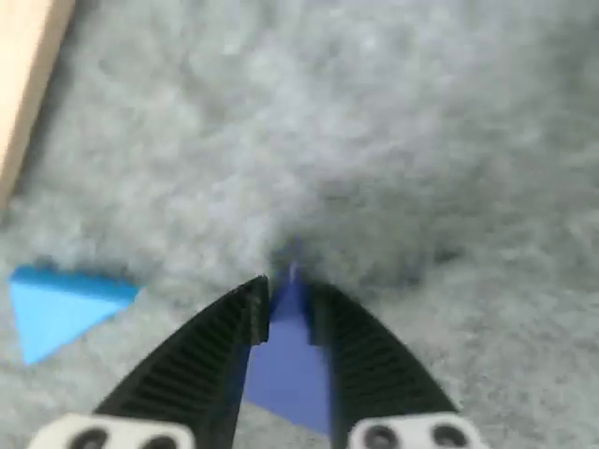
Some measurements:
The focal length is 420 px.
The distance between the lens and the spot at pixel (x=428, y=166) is 10.2cm.
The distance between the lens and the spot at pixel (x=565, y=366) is 12.7cm.
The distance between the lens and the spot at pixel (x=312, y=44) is 9.1cm.
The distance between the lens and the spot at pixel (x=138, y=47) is 9.3cm.
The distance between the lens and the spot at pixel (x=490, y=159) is 10.0cm.
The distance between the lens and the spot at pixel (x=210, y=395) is 8.2cm.
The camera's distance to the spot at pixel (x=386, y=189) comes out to 10.6cm.
